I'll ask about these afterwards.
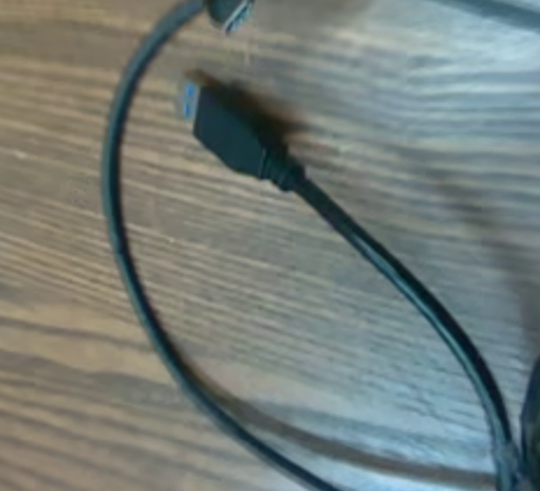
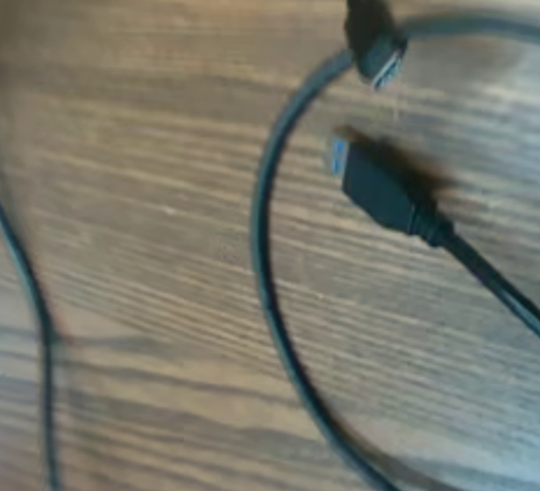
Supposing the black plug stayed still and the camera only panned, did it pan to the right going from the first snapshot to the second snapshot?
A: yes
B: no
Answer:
B
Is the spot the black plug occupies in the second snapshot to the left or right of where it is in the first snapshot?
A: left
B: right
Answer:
B
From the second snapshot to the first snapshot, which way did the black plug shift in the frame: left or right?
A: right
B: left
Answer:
B
